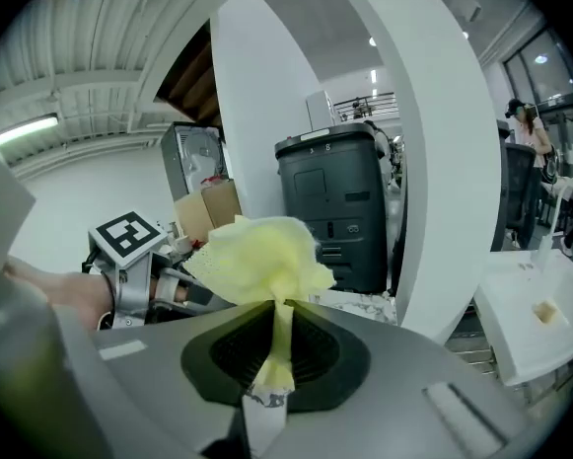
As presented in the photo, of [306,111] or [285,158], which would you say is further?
[306,111]

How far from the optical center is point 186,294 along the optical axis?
128mm

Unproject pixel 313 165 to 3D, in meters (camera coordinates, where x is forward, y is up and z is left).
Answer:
(0.676, 0.308, -0.129)

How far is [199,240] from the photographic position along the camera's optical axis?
93.6 cm

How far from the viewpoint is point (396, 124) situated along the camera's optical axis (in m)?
3.334

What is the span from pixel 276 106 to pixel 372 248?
4.218 ft

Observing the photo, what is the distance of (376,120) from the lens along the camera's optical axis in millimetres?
3653

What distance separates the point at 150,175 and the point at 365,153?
359.3cm

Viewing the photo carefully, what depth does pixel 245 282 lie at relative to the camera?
0.115 metres

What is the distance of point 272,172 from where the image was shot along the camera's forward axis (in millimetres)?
1003

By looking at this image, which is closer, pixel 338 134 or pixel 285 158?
pixel 338 134

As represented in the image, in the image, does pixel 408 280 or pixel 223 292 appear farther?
pixel 408 280

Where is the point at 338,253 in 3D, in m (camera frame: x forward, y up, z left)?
(0.771, -0.127, -0.280)

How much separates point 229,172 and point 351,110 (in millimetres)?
4952

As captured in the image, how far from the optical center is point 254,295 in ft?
0.376

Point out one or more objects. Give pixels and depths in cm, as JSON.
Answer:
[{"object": "yellow cloth", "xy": [262, 255], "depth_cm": 11.3}]

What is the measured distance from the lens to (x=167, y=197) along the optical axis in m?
2.568

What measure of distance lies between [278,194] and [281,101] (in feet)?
2.965
